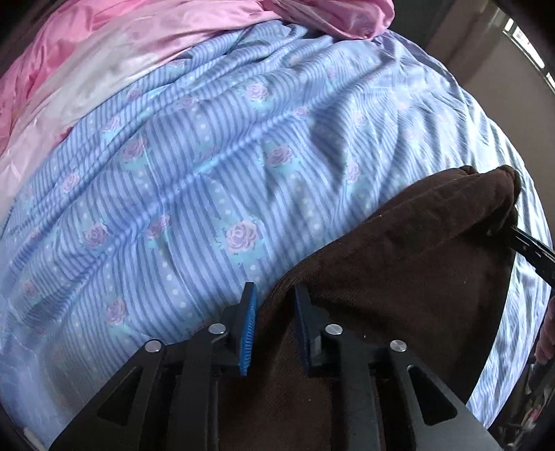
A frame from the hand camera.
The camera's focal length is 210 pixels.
How much extra depth does the surface at x=257, y=163 have over the surface at x=117, y=201? I need it in centimeters. Answer in a sentence.
Seen from the camera, the surface at x=257, y=163 lies further off than the surface at x=117, y=201 by about 3.6 cm.
Where along the depth axis is the surface at x=227, y=154, counting from the camera? I need it in centimeters. Answer in a sentence.
Measured from the camera, the surface at x=227, y=154 is 14.9 cm away.
What's the depth of the surface at x=285, y=419 in this frame? I need it in centimeters. Answer in a sentence.
The distance between the camera and the surface at x=285, y=419 comes out to 10.4 cm.
For this image, determine the depth of the surface at x=370, y=336. I need it in centimeters. Answer in a sentence.
Along the camera's viewing axis, the surface at x=370, y=336 is 12.5 cm out.
Please tell me the depth of the surface at x=115, y=132 as seen from the camera. I need it in centimeters. Answer in a sentence.
The estimated depth of the surface at x=115, y=132 from the camera is 14.4 cm.
How far away does the surface at x=268, y=313 sit from the point where this was shot? I need it in centimeters. Answer in a sentence.
The depth of the surface at x=268, y=313 is 12.1 cm.
Could you tell me how far apart the surface at x=227, y=154 and the surface at x=115, y=132 really are? I need it in centimeters. Answer in a sentence.
The surface at x=227, y=154 and the surface at x=115, y=132 are 12.3 cm apart.
